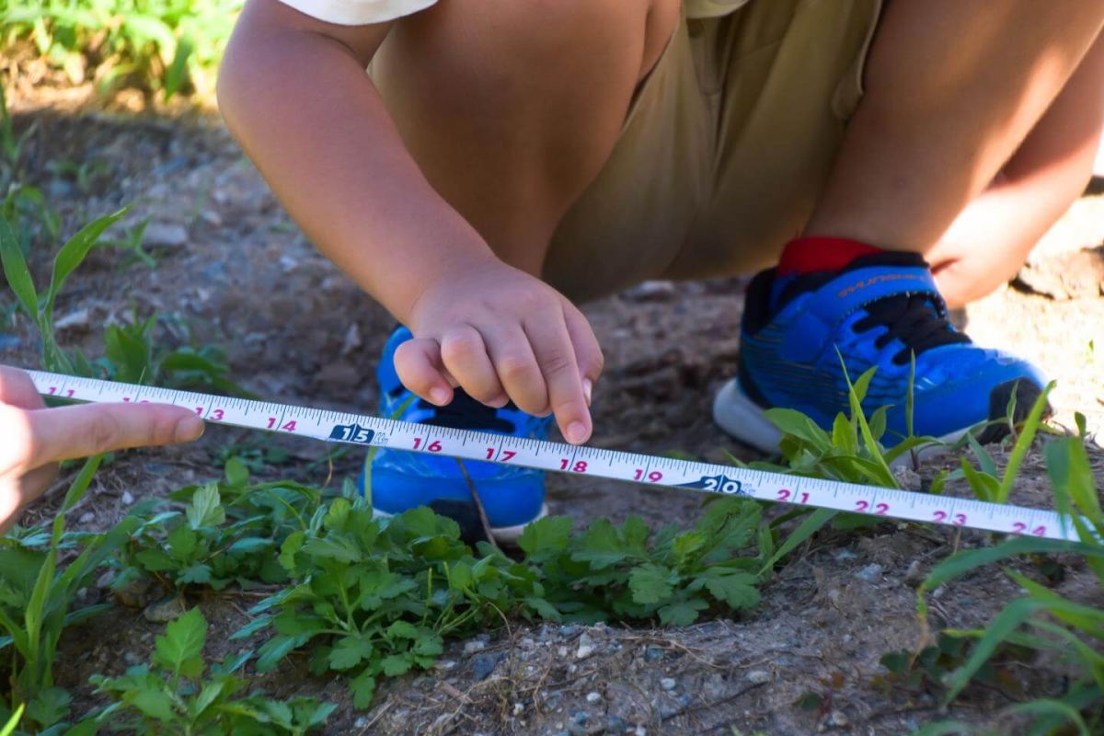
Q1. Please report the distance between the lens and the blue sneaker @ (866, 339). (Unit: inches) Format: JSON
A1. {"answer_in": 27.9}

Q2. Compute the depth of pixel (329, 201) in camera coordinates. (Unit: inches) Format: JSON
A2. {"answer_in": 23.7}

Q3. Check whether the distance from the camera to pixel (954, 150) is below 60 in. Format: JSON
A3. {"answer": true}

